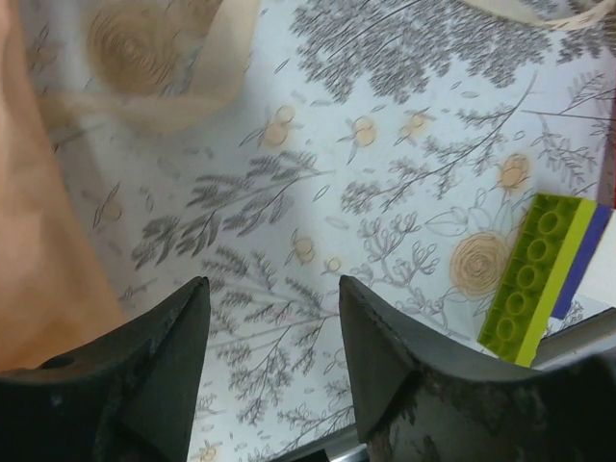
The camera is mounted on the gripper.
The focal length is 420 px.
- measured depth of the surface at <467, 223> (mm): 245
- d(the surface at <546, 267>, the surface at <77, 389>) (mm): 242
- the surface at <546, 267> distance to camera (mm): 235
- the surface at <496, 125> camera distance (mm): 239
